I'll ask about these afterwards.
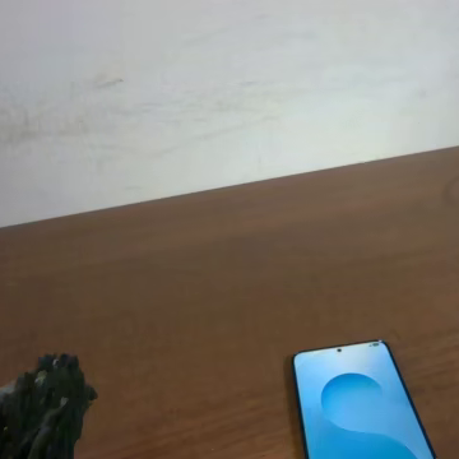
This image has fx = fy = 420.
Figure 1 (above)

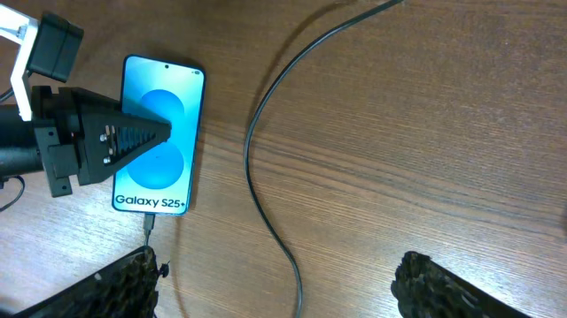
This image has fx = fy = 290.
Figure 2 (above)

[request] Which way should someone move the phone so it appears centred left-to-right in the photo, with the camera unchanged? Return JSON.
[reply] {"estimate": "right"}
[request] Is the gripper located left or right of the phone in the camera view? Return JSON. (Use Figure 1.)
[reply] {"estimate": "left"}
